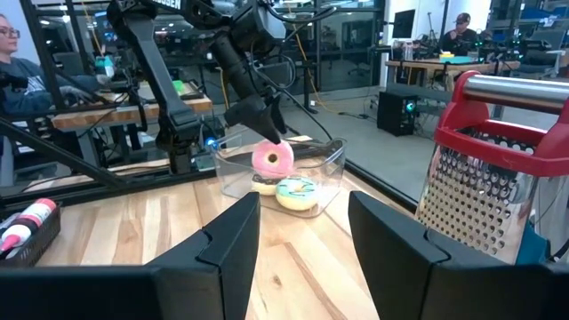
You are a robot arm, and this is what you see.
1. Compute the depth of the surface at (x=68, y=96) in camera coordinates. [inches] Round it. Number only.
63
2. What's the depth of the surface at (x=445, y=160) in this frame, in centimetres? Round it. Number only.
30
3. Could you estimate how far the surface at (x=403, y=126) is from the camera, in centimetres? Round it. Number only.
357
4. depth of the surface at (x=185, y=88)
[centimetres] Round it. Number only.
204
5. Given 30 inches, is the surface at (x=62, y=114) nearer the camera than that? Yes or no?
no
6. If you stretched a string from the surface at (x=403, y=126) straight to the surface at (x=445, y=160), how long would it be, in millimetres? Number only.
3547
